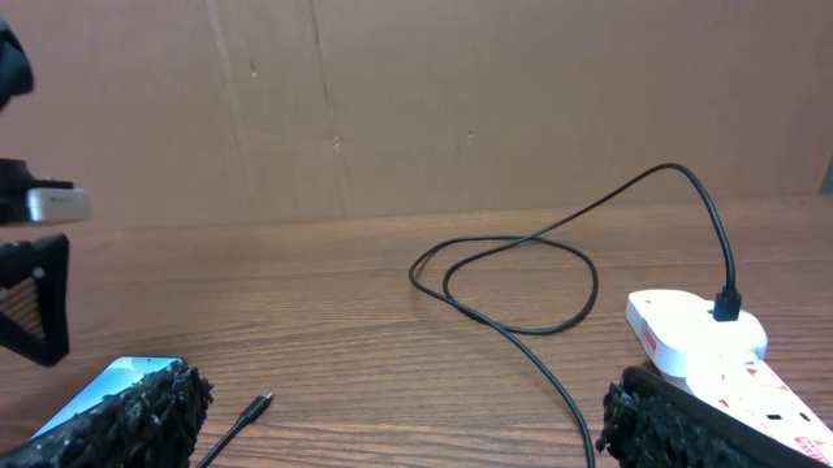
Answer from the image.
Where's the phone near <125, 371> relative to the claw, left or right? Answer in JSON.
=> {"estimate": "left"}
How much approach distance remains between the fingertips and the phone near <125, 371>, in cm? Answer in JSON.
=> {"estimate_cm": 21}
